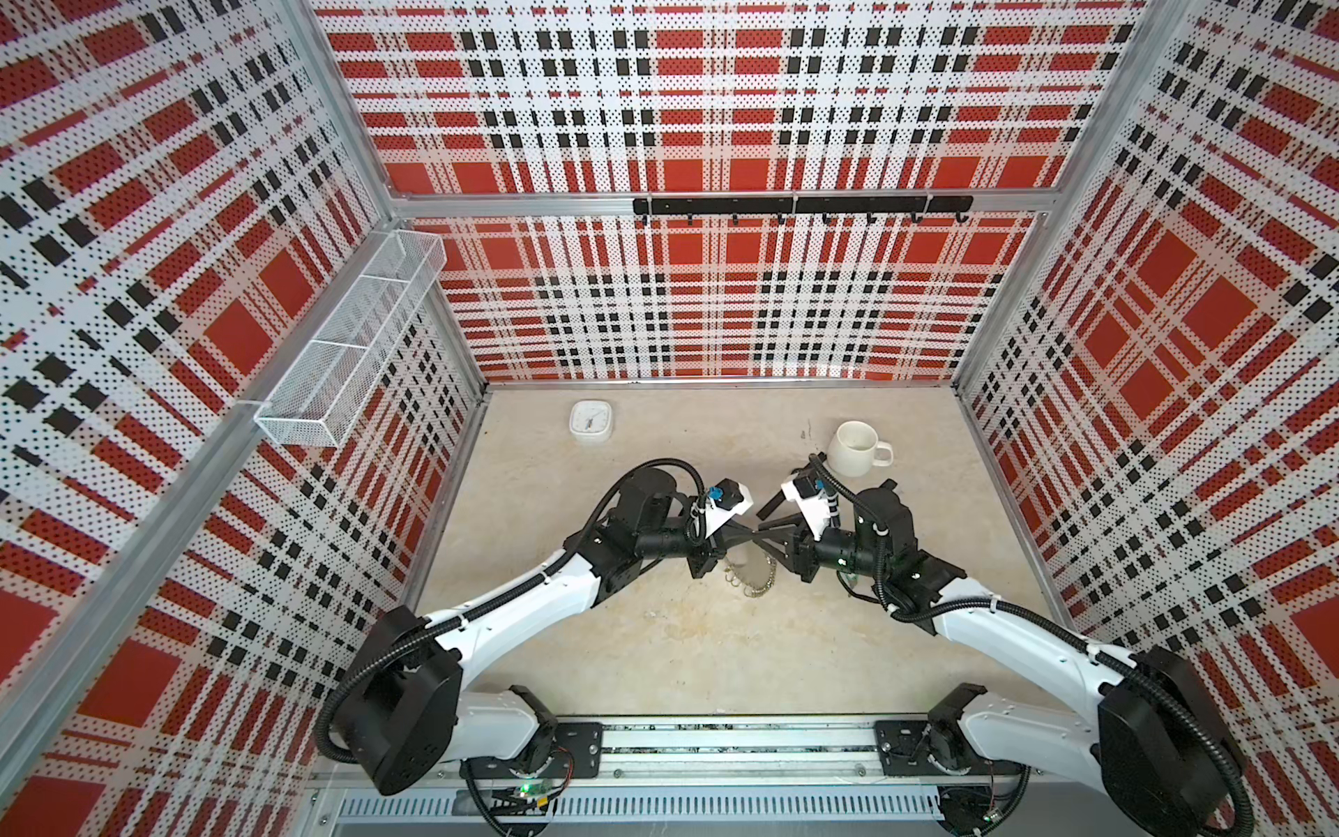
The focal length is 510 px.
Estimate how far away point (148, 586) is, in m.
0.500
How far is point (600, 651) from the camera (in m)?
0.846
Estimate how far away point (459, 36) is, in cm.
74.9
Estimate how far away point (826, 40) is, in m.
0.751
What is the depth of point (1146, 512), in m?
0.766
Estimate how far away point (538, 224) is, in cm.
97.7
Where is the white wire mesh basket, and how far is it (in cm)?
(310, 406), 69.0 cm
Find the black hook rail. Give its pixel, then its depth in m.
(782, 207), 0.922 m
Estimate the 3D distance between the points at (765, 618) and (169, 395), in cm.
84.4
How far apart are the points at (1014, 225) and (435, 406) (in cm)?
122.7
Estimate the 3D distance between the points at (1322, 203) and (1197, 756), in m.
0.590
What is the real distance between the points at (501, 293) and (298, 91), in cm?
43.6
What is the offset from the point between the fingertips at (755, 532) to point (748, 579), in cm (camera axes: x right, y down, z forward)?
0.2, 10.9, 12.8
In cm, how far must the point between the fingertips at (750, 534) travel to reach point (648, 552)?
17.4
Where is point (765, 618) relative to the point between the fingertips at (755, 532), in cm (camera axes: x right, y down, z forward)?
2.8, 16.8, 10.2
